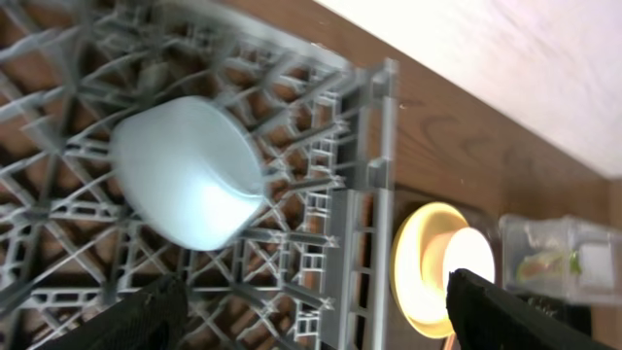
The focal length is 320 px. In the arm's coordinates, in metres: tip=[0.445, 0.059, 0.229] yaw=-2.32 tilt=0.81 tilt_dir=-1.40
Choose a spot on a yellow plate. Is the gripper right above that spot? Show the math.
Yellow plate: at (437, 218)
Going straight down, the gripper lands at: (197, 250)
Error right in the image ≈ 0.356 m
Error up in the image ≈ 0.030 m
Image right, in the arm's axes = (cos(yaw), sin(yaw)) = (cos(-2.32), sin(-2.32)) = (-0.681, -0.732)
Image up, in the arm's axes = (-sin(yaw), cos(yaw)) = (0.732, -0.681)
Move = error right × image right + error up × image up = 0.356 × (-0.681, -0.732) + 0.030 × (0.732, -0.681) = (-0.220, -0.281) m
Goal = tip + move = (0.445, 0.059) + (-0.220, -0.281) = (0.225, -0.222) m
Length of the move = √((-0.220)² + (-0.281)²) = 0.357 m
Lined up (within 0.02 m)? 0.357 ≥ 0.02, so no
